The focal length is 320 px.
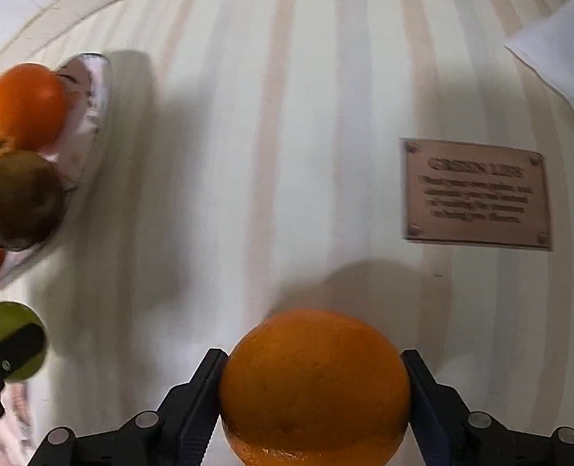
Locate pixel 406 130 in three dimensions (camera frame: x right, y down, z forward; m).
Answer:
(0.057, -0.051, 0.146)

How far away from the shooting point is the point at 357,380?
0.080 metres

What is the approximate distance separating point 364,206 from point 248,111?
0.083m

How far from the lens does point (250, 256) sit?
0.509ft

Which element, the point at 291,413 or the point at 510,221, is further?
the point at 510,221

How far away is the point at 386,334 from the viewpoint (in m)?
0.133

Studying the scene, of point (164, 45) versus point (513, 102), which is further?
point (164, 45)

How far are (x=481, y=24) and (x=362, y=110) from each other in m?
0.107

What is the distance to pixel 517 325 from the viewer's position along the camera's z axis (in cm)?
11.7

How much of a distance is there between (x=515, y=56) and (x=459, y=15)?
0.043 m

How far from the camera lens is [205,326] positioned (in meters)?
0.155

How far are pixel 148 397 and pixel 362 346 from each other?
0.139 m

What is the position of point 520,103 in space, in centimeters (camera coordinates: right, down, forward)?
(12.3, -7.5, 13.3)

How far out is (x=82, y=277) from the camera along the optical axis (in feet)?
0.605

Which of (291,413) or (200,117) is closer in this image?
(291,413)

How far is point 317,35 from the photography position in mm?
169

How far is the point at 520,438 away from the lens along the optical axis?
5.5cm
